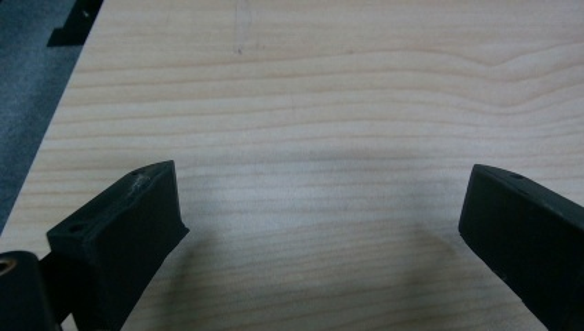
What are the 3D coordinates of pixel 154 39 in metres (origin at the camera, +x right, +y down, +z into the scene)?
(-0.073, -0.067, 0.158)

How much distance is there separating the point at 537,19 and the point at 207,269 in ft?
0.656

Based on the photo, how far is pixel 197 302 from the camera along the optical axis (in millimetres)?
97

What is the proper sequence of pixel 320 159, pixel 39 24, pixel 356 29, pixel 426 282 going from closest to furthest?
pixel 426 282, pixel 320 159, pixel 356 29, pixel 39 24

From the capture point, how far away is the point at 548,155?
0.385 feet

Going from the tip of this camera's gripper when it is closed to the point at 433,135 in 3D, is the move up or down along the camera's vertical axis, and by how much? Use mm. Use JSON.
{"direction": "up", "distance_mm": 20}

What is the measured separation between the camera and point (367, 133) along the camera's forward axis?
0.413ft

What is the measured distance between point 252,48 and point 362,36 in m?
0.057

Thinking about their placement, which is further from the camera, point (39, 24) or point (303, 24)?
point (39, 24)

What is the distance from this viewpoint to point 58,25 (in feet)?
3.568

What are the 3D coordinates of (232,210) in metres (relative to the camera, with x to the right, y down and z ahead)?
(-0.022, 0.017, 0.112)

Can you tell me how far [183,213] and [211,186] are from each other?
1.4 centimetres

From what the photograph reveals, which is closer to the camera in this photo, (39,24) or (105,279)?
(105,279)

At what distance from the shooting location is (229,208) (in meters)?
0.112

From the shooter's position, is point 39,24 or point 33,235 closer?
point 33,235

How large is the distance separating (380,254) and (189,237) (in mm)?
68

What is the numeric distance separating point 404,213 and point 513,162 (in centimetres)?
5.0

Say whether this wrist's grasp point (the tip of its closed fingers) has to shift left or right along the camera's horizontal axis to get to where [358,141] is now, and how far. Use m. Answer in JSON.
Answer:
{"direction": "right", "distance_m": 0.018}

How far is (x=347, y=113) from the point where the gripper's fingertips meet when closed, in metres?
0.038

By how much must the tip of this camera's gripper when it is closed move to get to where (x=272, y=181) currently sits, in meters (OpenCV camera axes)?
(-0.017, -0.001, 0.003)

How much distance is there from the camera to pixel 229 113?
0.133 meters

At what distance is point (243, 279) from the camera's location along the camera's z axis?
0.328 feet

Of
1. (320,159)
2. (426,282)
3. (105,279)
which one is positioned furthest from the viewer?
(320,159)

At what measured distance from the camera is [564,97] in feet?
0.428

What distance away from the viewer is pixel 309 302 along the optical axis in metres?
0.096

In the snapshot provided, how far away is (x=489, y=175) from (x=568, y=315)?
0.032m

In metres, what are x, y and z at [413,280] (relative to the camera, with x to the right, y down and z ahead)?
(0.040, 0.038, 0.098)
